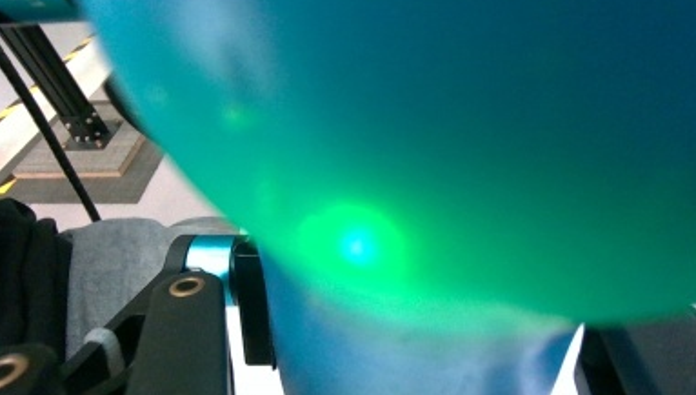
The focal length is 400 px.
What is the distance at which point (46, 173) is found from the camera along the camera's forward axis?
4.984ft

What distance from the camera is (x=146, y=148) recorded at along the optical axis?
146.6cm

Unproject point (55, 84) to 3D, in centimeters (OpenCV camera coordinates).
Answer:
(-113.8, -43.9, 150.1)

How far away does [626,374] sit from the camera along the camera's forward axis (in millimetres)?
61

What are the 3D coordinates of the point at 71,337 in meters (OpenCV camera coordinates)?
(-0.212, 0.108, 0.301)

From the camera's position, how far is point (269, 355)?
3.67 inches

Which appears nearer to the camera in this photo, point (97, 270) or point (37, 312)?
point (37, 312)

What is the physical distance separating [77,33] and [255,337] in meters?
2.981

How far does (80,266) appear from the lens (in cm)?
34.6

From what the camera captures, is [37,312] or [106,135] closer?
[37,312]

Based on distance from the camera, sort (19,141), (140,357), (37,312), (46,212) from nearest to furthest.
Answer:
(140,357), (37,312), (46,212), (19,141)

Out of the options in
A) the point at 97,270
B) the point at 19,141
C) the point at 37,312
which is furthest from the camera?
the point at 19,141

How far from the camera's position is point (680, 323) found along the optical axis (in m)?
0.065

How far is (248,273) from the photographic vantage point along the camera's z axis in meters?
0.086

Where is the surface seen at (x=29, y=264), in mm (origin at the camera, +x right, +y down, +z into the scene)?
(-259, 55, 316)

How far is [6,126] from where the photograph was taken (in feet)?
5.676

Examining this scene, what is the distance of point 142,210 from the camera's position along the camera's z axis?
123.1cm

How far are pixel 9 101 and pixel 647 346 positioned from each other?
8.463ft

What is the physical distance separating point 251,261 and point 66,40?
2910 millimetres

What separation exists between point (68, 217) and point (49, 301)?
1254 mm

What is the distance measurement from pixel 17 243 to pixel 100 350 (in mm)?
344

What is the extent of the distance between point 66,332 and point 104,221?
0.422 feet

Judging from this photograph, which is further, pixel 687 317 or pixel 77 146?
pixel 77 146
